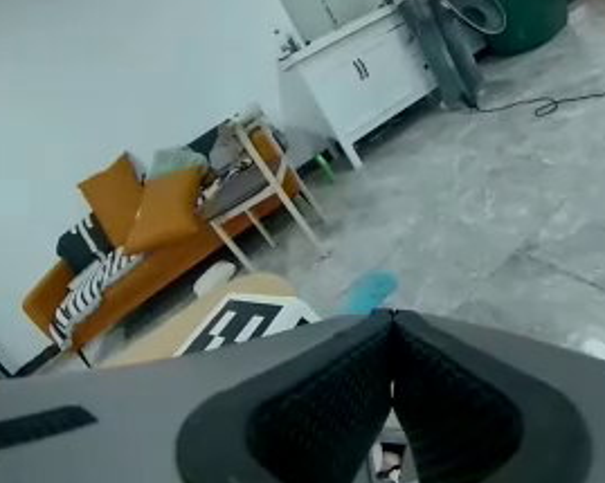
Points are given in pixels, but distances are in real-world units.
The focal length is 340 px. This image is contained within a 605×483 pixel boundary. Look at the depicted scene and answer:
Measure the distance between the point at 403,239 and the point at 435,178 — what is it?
0.388 metres

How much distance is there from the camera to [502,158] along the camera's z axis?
1209mm

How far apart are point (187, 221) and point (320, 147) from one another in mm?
1179

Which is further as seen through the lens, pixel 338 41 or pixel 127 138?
pixel 127 138

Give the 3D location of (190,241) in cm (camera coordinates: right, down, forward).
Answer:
(-57.7, 1.2, 180.2)

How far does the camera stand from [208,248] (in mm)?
1859

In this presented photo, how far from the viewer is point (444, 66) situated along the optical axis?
1.723 meters

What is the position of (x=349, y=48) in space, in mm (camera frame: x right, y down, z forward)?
(240, -1132, 1770)

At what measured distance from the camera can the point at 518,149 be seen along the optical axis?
117.6 centimetres

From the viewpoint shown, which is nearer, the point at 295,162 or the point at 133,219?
the point at 133,219

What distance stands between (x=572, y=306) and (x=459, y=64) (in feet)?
5.550

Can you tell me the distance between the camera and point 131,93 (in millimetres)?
2051

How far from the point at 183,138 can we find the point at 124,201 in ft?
1.796

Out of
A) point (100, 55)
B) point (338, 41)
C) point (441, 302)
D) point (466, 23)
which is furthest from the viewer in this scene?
point (100, 55)

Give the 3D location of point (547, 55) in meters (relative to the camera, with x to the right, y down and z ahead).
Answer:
(1.669, -1.238, 1.674)

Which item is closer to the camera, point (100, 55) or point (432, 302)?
point (432, 302)

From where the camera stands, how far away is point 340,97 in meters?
1.885

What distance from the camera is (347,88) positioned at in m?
1.872

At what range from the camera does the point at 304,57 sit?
1.733 m

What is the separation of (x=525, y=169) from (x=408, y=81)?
116.5cm

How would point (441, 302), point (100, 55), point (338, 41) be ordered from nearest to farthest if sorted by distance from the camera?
point (441, 302), point (338, 41), point (100, 55)

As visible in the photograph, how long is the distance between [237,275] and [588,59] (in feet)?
7.813

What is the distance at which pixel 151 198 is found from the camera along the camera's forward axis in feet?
6.262
